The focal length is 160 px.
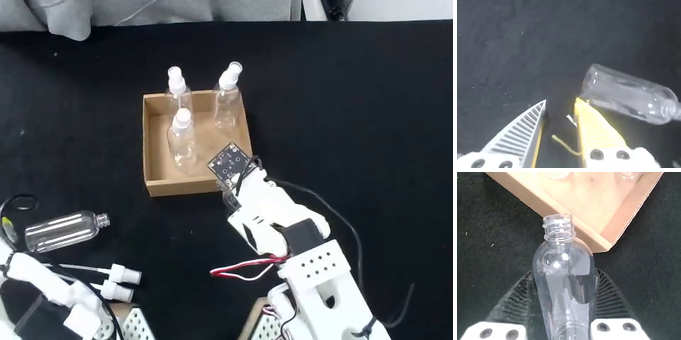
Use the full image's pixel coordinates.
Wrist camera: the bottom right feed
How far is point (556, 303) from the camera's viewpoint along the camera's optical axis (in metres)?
0.110

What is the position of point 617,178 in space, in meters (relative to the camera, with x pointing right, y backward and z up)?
(0.064, -0.203, 0.096)

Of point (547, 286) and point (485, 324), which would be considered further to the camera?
point (547, 286)

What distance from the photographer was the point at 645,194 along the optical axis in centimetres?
15.7

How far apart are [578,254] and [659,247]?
0.147m

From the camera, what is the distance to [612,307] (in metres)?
0.092

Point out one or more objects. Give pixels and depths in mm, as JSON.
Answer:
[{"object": "uncapped bottle", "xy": [561, 259], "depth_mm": 105}]

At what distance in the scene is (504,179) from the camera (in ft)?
0.489

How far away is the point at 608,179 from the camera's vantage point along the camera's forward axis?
0.202 meters

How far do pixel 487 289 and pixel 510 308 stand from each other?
0.093 m

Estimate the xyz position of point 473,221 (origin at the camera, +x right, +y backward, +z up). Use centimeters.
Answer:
(-9.9, -16.9, 3.4)

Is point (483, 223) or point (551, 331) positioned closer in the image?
point (551, 331)

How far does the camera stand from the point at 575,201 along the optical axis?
19.0cm

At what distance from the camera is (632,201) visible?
0.175 metres

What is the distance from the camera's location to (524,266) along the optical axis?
0.175m

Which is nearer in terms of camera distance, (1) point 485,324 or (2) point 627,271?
(1) point 485,324

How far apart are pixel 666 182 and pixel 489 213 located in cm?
22.7

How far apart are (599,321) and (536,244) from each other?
11.9cm
